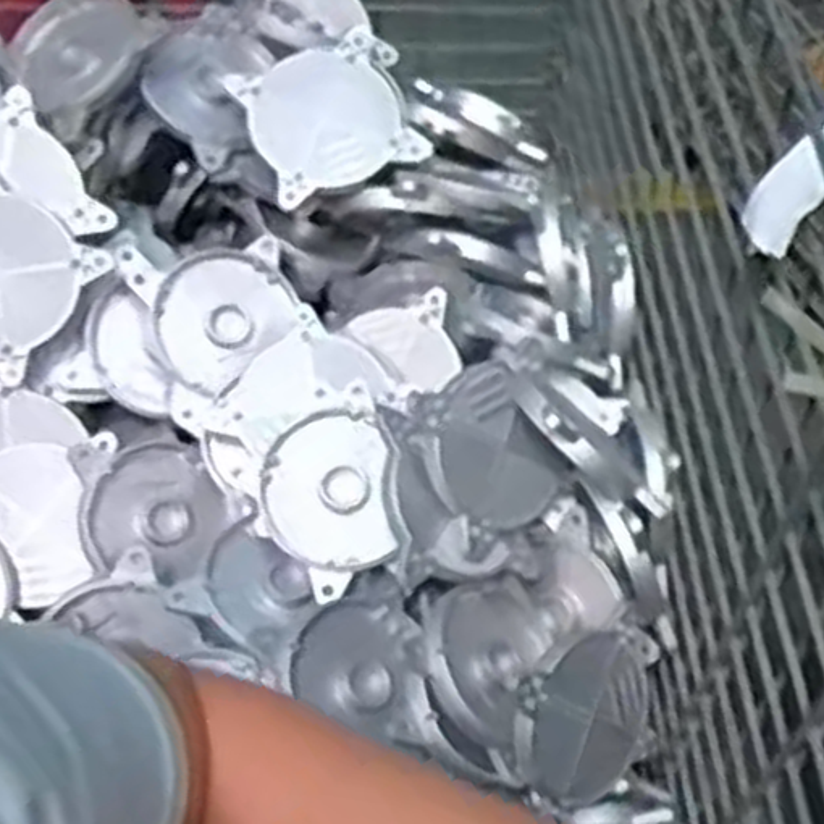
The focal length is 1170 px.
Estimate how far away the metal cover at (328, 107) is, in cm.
111.5
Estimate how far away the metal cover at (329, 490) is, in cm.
99.6
